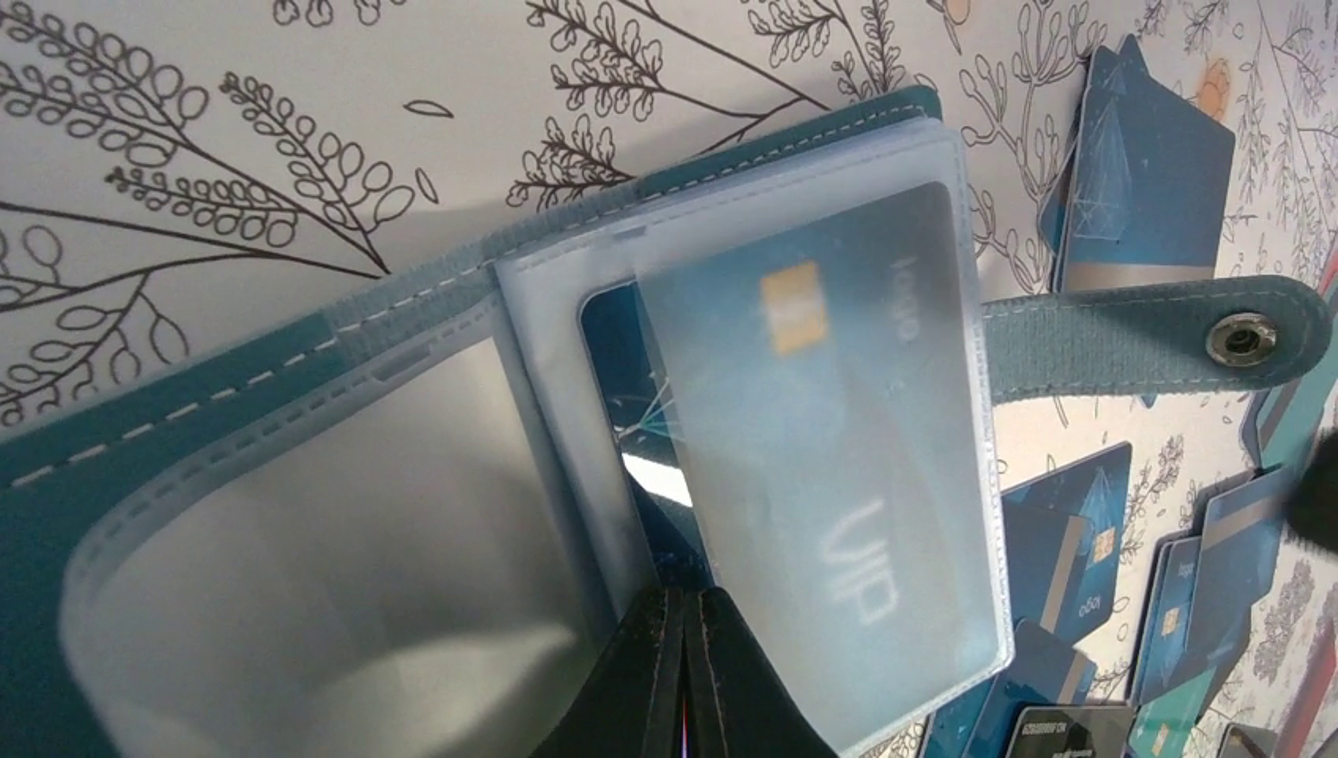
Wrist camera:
In terms of depth, which comes first from the camera: the blue card seen at [1177, 553] or the round metal snap? Tell me briefly.
The round metal snap is in front.
Grasp planning: width of the round metal snap, in m? Tell me briefly.
About 0.012 m.
